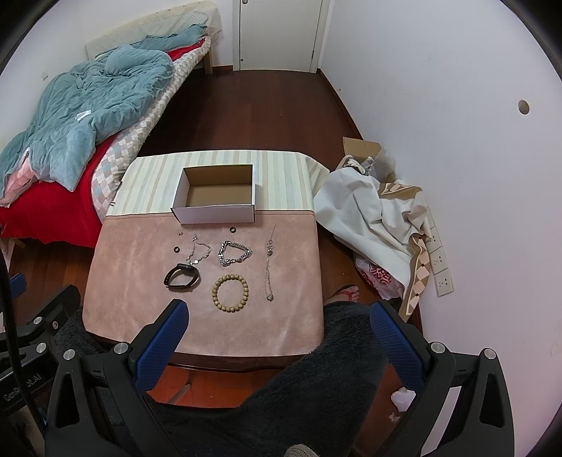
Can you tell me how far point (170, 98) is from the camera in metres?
0.862

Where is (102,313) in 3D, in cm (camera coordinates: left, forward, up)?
(41.5, 35.6, -17.3)

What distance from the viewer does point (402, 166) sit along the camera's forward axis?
89.2 centimetres

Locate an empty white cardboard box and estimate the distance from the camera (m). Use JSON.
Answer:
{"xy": [214, 214], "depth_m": 0.455}

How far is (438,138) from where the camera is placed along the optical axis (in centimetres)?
60.6

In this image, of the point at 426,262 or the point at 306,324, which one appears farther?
the point at 426,262

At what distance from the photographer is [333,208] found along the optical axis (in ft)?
3.154

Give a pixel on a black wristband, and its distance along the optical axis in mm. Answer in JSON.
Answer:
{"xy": [182, 277], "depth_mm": 424}

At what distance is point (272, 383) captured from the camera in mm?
318

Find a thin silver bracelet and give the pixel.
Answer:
(199, 252)

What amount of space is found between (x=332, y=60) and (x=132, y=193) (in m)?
2.080

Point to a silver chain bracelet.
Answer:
(235, 254)

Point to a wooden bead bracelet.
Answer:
(230, 288)

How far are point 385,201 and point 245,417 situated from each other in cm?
83.9

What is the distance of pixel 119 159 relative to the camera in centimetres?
56.3

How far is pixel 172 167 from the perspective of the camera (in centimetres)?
55.7

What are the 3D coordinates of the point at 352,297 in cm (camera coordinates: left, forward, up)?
(-29.5, 82.6, -24.0)

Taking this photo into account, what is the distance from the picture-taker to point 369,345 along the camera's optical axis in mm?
306

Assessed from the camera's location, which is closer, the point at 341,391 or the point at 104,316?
the point at 341,391

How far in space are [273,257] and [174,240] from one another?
23.3cm

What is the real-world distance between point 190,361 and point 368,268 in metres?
0.713

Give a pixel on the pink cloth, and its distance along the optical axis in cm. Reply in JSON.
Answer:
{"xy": [134, 267], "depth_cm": 41.8}

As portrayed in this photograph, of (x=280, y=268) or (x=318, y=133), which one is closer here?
(x=280, y=268)
